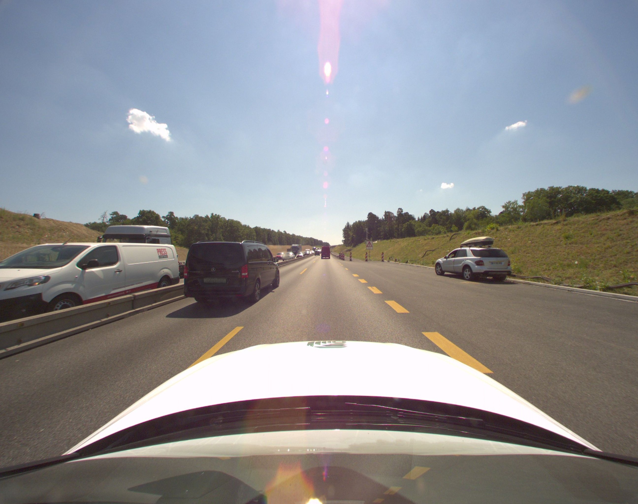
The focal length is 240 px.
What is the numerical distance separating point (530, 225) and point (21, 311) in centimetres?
2546

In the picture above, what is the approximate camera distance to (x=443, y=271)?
14.9 meters

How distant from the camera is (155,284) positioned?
26.4 feet

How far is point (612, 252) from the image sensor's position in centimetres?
1044

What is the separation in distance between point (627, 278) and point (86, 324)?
1663 centimetres

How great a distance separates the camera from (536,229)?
55.1 ft

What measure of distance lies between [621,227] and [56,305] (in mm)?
21203

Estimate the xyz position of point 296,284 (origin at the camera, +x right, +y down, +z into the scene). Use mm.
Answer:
(-1282, 1595, 11370)

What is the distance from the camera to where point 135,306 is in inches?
242

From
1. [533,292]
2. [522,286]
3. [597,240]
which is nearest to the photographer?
[533,292]

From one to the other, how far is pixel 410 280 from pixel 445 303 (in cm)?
541

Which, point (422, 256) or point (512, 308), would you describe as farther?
point (422, 256)

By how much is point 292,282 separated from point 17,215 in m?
57.0

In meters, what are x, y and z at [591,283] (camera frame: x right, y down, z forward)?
(10.62, 1.29, 9.45)

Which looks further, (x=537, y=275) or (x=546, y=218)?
(x=546, y=218)

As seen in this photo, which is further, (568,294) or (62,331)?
(568,294)

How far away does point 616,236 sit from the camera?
11078 millimetres

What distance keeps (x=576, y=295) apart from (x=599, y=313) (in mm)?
2899

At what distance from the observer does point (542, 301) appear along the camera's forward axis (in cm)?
718

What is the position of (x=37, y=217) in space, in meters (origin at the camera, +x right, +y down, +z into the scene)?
(-52.81, -6.10, 44.00)

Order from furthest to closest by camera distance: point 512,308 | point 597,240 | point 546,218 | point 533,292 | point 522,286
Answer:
point 546,218 → point 597,240 → point 522,286 → point 533,292 → point 512,308

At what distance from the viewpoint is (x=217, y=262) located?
5.82 m

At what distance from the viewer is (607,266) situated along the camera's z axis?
32.8ft
